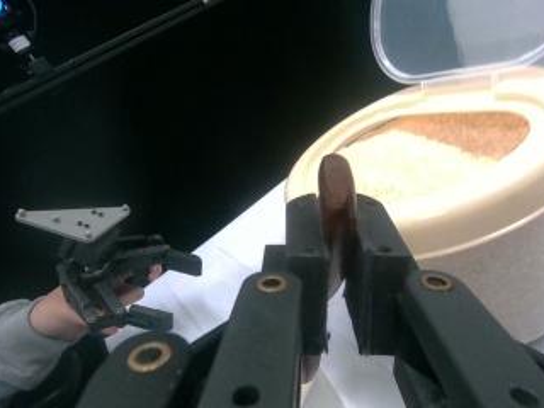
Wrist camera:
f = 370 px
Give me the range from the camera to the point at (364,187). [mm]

255

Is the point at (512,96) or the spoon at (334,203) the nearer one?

spoon at (334,203)

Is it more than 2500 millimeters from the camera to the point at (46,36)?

no

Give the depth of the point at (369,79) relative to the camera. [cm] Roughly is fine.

155

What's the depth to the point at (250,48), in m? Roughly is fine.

1.29

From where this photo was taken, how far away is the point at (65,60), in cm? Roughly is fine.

104

